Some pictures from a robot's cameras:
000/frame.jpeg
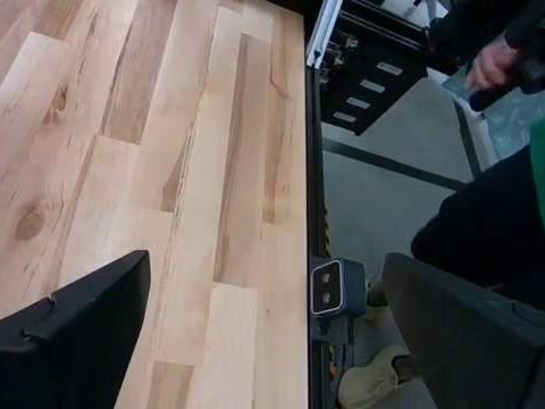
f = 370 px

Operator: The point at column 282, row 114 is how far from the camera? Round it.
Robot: 46 cm
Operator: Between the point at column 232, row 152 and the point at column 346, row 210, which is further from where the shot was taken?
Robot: the point at column 346, row 210
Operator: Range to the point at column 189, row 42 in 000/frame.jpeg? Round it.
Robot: 45 cm
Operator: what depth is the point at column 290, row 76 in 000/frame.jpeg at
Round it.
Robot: 50 cm
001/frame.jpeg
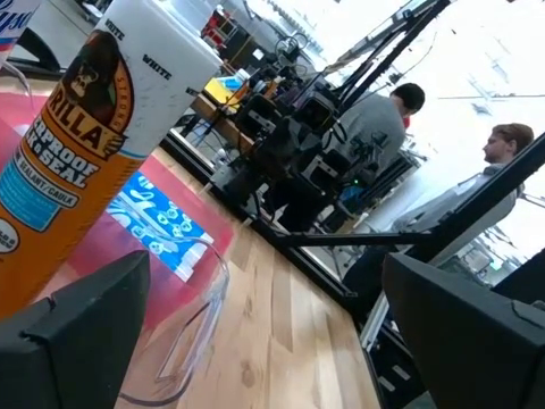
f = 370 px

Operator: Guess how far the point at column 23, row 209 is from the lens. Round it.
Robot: 17 cm
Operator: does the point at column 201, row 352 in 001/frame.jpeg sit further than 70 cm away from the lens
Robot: no
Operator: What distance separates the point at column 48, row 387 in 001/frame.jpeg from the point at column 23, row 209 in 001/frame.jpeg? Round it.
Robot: 15 cm
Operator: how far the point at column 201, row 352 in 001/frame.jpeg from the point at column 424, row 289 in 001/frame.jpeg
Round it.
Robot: 30 cm
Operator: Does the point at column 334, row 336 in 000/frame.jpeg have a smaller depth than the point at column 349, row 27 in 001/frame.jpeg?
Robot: yes
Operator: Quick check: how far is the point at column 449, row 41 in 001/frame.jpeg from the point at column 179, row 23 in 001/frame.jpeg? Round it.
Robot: 449 cm
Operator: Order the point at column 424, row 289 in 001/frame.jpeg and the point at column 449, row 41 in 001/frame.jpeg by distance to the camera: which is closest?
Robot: the point at column 424, row 289 in 001/frame.jpeg
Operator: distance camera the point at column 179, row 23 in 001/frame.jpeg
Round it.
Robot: 16 cm
